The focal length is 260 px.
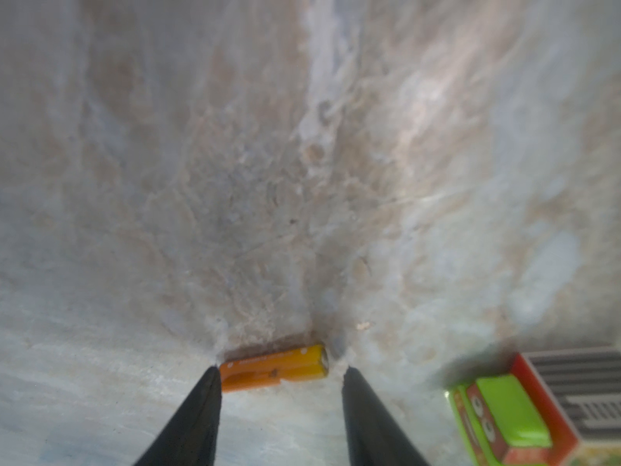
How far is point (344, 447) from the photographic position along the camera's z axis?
0.178m

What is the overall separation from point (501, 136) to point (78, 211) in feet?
0.305

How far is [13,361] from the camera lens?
10.5 centimetres

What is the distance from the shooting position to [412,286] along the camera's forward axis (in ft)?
0.255

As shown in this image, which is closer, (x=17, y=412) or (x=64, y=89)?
(x=64, y=89)

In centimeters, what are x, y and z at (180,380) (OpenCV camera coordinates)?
(-6.1, 6.4, 11.6)

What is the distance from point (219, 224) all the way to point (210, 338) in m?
0.052

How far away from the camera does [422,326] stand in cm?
9.1

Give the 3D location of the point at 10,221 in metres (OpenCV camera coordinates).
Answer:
(-0.078, -0.003, 0.059)

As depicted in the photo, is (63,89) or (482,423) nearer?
(63,89)

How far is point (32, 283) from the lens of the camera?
0.074 metres

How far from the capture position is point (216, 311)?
0.276ft

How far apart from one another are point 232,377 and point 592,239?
112 millimetres

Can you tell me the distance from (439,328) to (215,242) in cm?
7.7

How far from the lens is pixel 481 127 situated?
2.02 inches

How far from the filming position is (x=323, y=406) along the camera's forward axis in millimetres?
133

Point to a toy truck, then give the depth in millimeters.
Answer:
(510, 412), 93 millimeters

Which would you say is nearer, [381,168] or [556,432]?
[381,168]
